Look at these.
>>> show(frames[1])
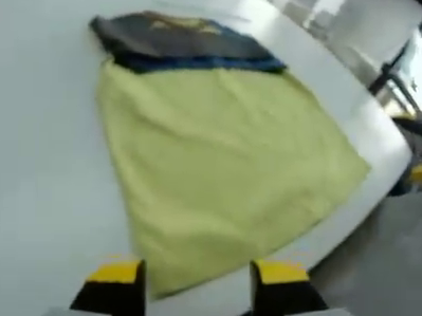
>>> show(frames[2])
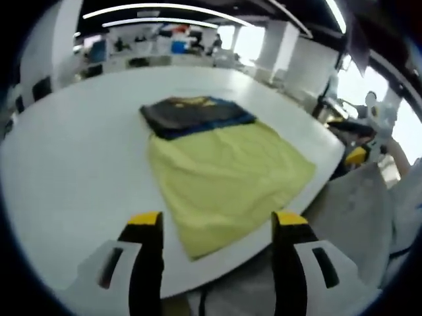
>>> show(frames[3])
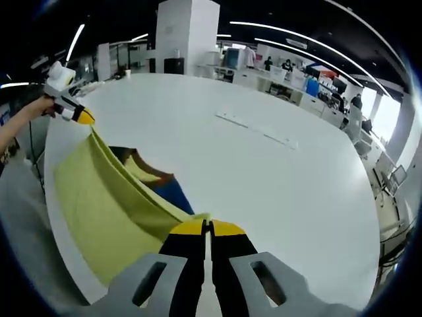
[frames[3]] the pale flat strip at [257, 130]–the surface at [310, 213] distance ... 29.1 cm
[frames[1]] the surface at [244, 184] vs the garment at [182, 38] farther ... the garment at [182, 38]
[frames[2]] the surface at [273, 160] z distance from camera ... 30.9 cm
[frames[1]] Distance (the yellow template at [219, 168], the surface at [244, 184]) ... 2.7 cm
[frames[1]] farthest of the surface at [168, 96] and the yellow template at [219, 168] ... the surface at [168, 96]
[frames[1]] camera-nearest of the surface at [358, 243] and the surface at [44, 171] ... the surface at [44, 171]
